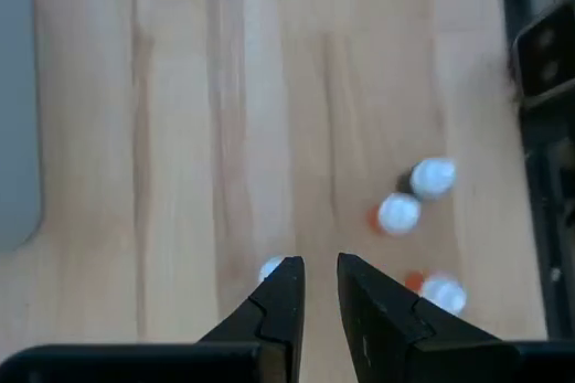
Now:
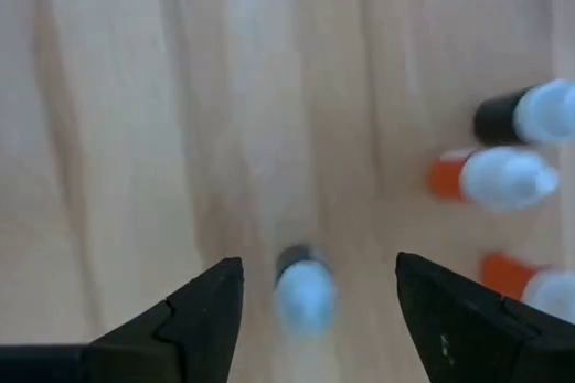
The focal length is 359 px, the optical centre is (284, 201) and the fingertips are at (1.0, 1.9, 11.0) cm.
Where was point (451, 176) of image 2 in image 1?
[375, 214]
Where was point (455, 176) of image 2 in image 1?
[376, 214]
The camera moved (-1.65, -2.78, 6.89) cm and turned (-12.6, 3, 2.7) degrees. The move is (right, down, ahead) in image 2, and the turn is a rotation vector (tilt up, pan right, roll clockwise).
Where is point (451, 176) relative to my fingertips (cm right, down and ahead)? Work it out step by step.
In image 1: (375, 214)
Lens distortion: small
Corrected for the turn = (375, 214) rotated by (12.6, -3, -2.7) degrees = (355, 131)
Disparity in x = 355 - 451 = -96 px
Pixels from centre = 355 - 284 = 71 px
Depth = (focal length · move right - pixels from centre · move ahead) / disparity = (359 · (-1.65) - 71 · 6.89) / (-96) = (-592.35 - 489.19) / (-96) = -1081.54 / (-96) = 11.3 cm
Right of the camera = (x - centre x) · depth / focal length = (451 - 284) · 11.3 / 359 = 5.3 cm
Down from the camera = (y - centre y) · depth / focal length = (176 - 201) · 11.3 / 359 = -0.8 cm
From the fingertips = (right, down, depth) - fingertips = (5.3, -0.8, 11.3) - (1.0, 1.9, 11.0) = (4.3, -2.7, 0.3) cm
Would closing now pinch that exact spot? no
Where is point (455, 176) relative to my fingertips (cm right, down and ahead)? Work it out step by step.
In image 1: (376, 214)
Lens distortion: small
Corrected for the turn = (376, 214) rotated by (12.6, -3, -2.7) degrees = (356, 131)
Disparity in x = 356 - 455 = -99 px
Pixels from centre = 356 - 284 = 72 px
Depth = (focal length · move right - pixels from centre · move ahead) / disparity = (359 · (-1.65) - 72 · 6.89) / (-99) = (-592.35 - 496.08) / (-99) = -1088.43 / (-99) = 11.0 cm
Right of the camera = (x - centre x) · depth / focal length = (455 - 284) · 11.0 / 359 = 5.2 cm
Down from the camera = (y - centre y) · depth / focal length = (176 - 201) · 11.0 / 359 = -0.8 cm
From the fingertips = (right, down, depth) - fingertips = (5.2, -0.8, 11.0) - (1.0, 1.9, 11.0) = (4.2, -2.7, 0.0) cm
Would closing now pinch that exact spot? no
